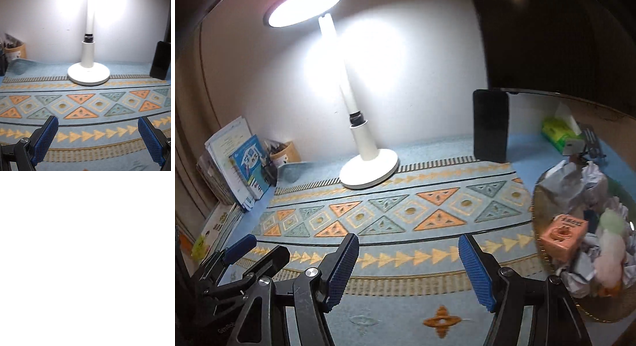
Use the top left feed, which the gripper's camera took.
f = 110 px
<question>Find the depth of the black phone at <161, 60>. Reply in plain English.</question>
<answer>Seen from the camera, the black phone at <161, 60> lies at a depth of 37.8 centimeters.</answer>
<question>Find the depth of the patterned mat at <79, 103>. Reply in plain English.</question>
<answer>Seen from the camera, the patterned mat at <79, 103> lies at a depth of 30.4 centimeters.</answer>
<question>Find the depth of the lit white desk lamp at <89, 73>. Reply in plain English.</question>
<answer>Seen from the camera, the lit white desk lamp at <89, 73> lies at a depth of 40.0 centimeters.</answer>
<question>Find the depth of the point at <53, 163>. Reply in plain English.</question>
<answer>Seen from the camera, the point at <53, 163> lies at a depth of 17.1 centimeters.</answer>
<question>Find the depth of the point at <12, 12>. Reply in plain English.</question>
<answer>Seen from the camera, the point at <12, 12> lies at a depth of 33.8 centimeters.</answer>
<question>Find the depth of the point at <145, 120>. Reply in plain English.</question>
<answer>Seen from the camera, the point at <145, 120> lies at a depth of 9.3 centimeters.</answer>
